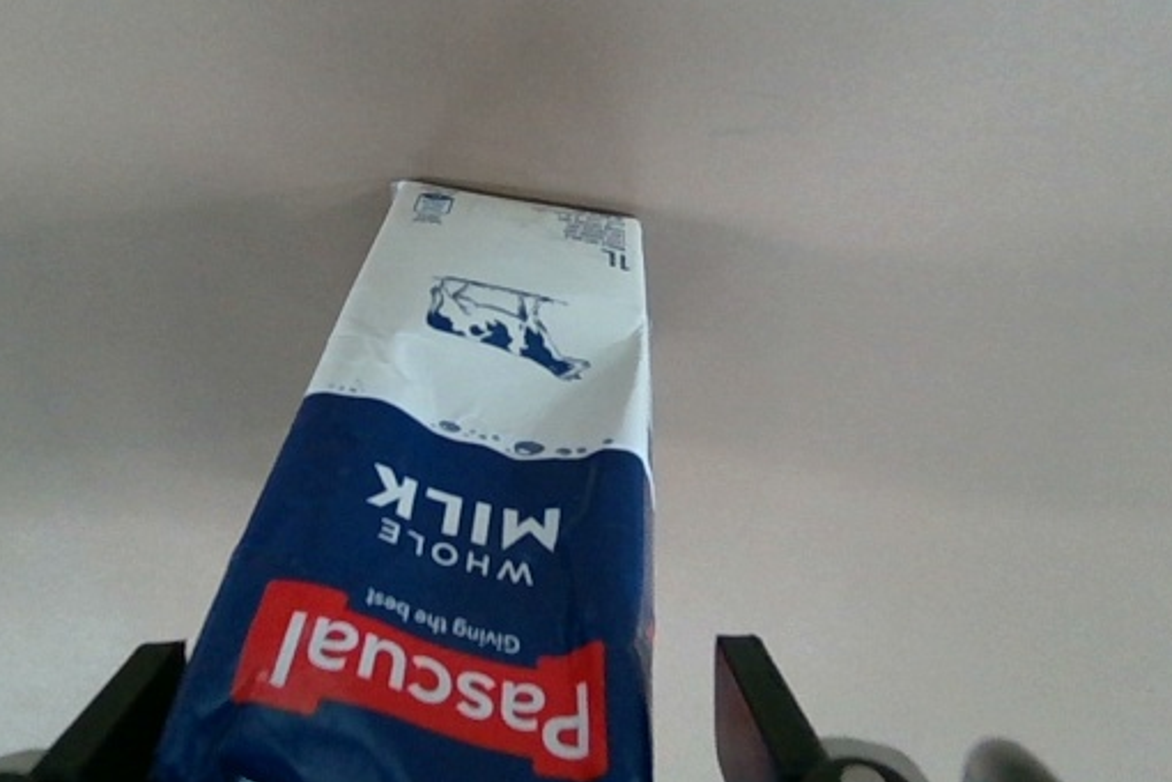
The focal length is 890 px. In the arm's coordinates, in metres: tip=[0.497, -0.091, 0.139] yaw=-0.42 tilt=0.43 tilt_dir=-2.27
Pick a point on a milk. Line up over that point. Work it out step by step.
Milk: pixel (463, 532)
Going straight down, the gripper lands at: (525, 293)
Error right in the picture ≈ 0.003 m
Error up in the picture ≈ 0.031 m, ignoring height (the point only appears below the landing spot because of the viewpoint)
Picture right, in the arm's axes = (cos(yaw), sin(yaw)) = (cos(-0.42), sin(-0.42)) = (0.913, -0.408)
Picture up, in the arm's axes = (-sin(yaw), cos(yaw)) = (0.408, 0.913)
Move = error right × picture right + error up × picture up = 0.003 × (0.913, -0.408) + 0.031 × (0.408, 0.913) = (0.015, 0.027) m
New position = tip + move = (0.497, -0.091) + (0.015, 0.027) = (0.512, -0.064) m
Distance to move = √(0.015² + 0.027²) = 0.031 m
Lined up already (within 0.02 m)? 0.031 ≥ 0.02, so no
